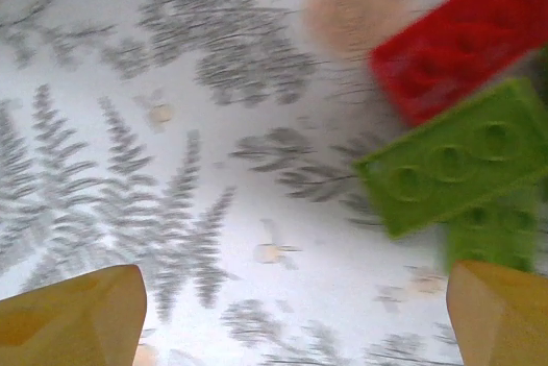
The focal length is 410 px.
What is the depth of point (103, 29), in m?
0.179
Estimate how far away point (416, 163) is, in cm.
14.4
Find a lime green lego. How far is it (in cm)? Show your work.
Position in the image: (495, 144)
Endpoints: (440, 114), (484, 202)
Span in the image = √((484 - 440)² + (202 - 114)²) = 98 px
Real span ≈ 3.2 cm
Distance from the camera = focal length × real span / span in the image = 410 × 3.2 / 98 = 13.4 cm
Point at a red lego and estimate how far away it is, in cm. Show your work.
Position in the image: (504, 17)
Endpoints: (444, 4), (491, 75)
Span in the image = √((491 - 444)² + (75 - 4)²) = 85 px
Real span ≈ 3.1 cm
Distance from the camera = focal length × real span / span in the image = 410 × 3.1 / 85 = 15.0 cm
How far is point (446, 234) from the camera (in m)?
0.152
